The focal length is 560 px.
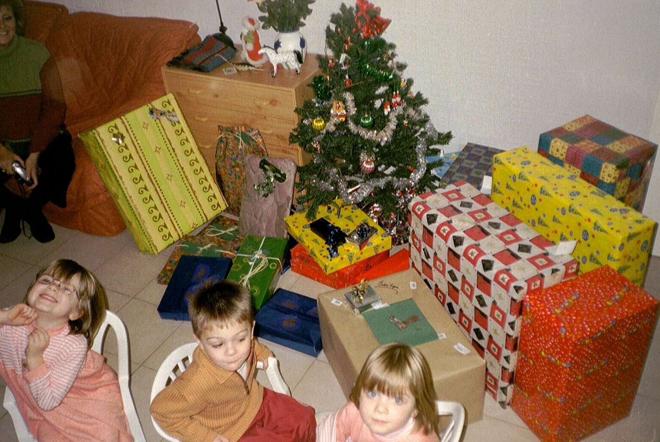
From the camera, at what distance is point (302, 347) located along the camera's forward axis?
2801 mm

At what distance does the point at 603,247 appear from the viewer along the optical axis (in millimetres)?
2218

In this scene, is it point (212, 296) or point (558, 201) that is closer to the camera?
point (212, 296)

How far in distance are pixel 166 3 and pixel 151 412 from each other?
3.16m

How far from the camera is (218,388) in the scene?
6.12 feet

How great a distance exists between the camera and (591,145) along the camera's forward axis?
257 centimetres

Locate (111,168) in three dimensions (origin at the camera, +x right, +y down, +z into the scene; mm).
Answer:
(-1362, -327, 3482)

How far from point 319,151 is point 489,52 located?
1.11m

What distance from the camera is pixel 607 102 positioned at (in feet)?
9.74

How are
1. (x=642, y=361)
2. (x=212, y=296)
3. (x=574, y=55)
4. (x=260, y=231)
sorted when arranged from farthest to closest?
(x=260, y=231) → (x=574, y=55) → (x=642, y=361) → (x=212, y=296)

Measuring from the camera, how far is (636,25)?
2720 millimetres

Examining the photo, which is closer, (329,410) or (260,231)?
(329,410)

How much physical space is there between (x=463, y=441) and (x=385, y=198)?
135 centimetres

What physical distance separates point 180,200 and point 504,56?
2.20 m

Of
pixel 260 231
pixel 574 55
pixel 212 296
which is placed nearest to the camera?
pixel 212 296

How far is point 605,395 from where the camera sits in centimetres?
220

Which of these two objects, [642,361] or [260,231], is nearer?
[642,361]

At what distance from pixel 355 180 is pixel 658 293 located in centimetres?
170

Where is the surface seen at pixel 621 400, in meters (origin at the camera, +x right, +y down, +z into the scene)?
(1.19, 0.73, 2.29)

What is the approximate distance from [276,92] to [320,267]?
106 centimetres

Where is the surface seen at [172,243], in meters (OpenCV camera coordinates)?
(-1.04, 0.15, 3.71)

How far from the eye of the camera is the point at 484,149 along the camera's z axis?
3.38 meters

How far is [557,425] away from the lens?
220 cm
